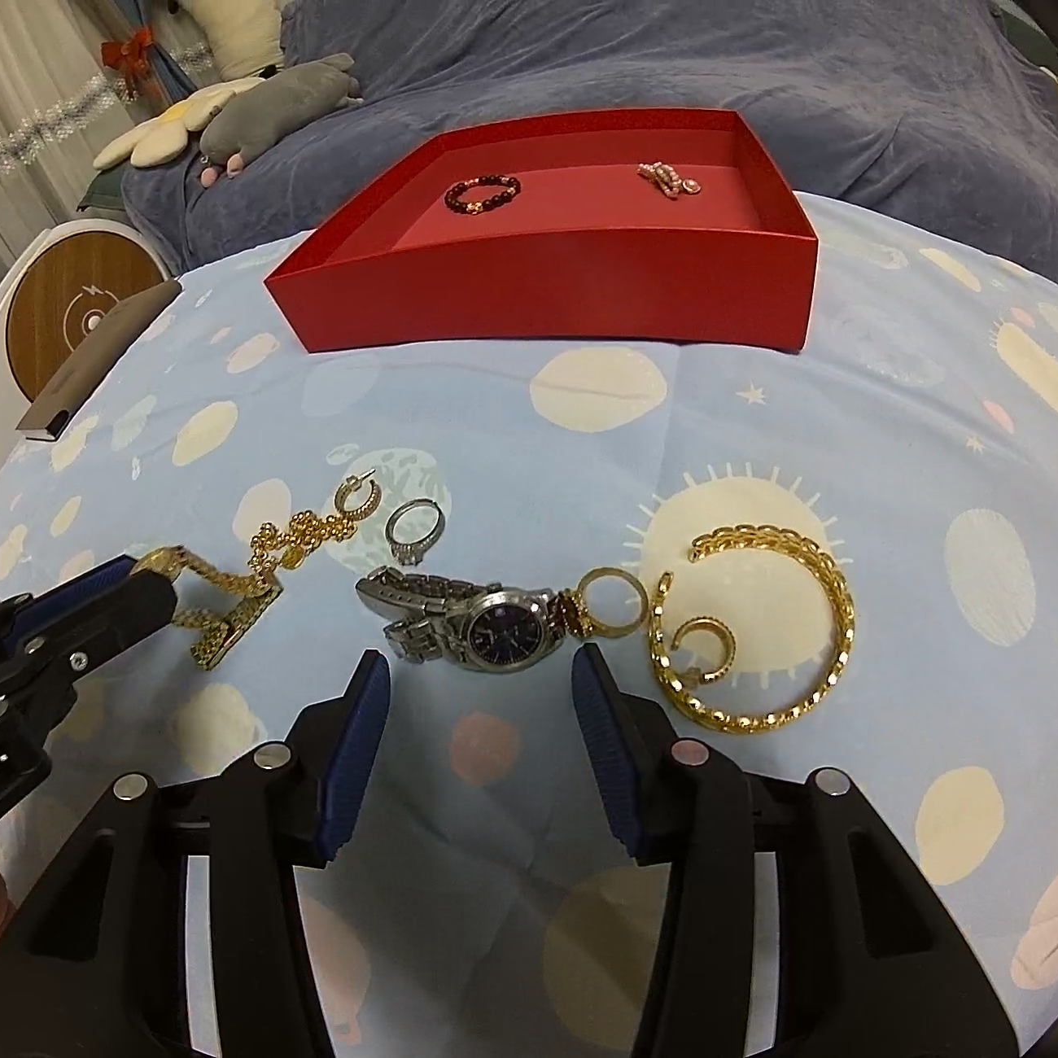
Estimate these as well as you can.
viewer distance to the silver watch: 124 mm
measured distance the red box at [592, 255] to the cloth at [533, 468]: 80 mm
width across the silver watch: 22 mm
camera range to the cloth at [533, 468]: 162 mm
